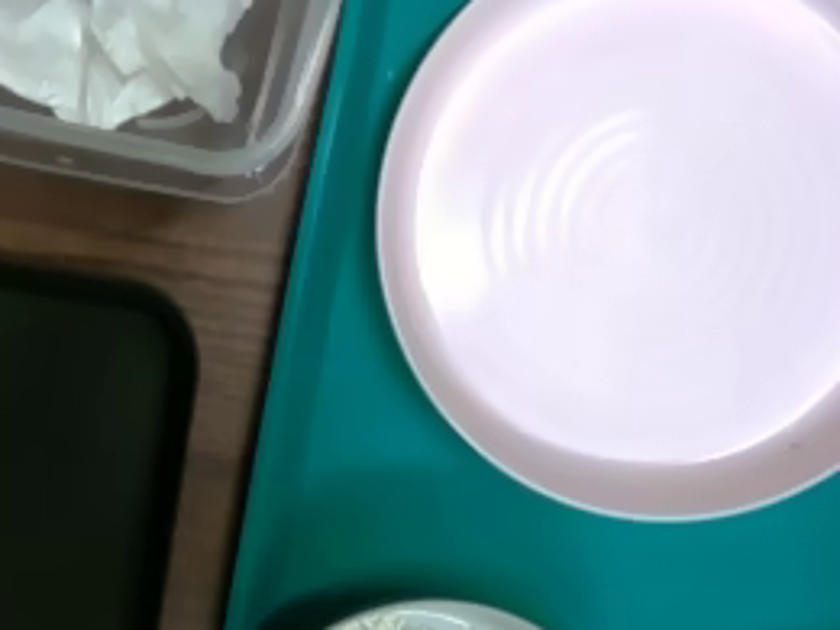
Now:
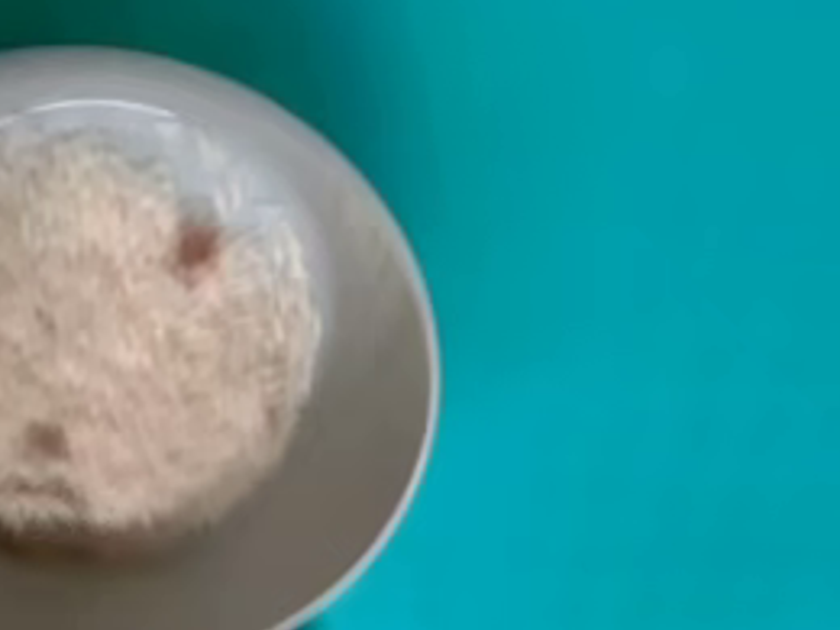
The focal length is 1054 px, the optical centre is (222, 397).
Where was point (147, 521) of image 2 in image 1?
out of view
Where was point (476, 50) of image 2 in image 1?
[643, 609]
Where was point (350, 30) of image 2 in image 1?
[572, 590]
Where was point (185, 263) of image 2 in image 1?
out of view
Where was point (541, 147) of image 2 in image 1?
out of view
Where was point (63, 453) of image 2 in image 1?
out of view
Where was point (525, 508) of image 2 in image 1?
out of view
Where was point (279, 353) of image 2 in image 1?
out of view
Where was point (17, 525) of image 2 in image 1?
out of view
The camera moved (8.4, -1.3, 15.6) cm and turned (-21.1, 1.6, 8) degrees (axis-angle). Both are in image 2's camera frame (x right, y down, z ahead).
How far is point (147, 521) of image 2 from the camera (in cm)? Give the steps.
Match in image 1: out of view, so can't triangulate
Depth by eye ≈ 22.5 cm
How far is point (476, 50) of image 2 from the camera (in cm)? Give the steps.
Match in image 1: (643, 609)
Lens distortion: small
Without the rotation = (643, 609) rotated by (21.1, -1.6, -8) degrees = (609, 159)
Disparity in x = 609 − 476 = 133 px
Pixels from centre = 609 − 222 = 387 px
Depth = (focal length × move right − pixels from centre × move ahead) / disparity = (1054 × 8.4 − 387 × 15.6) / 133 = (8853.6 − 6037.2) / 133 = 2816.4 / 133 = 21.2 cm
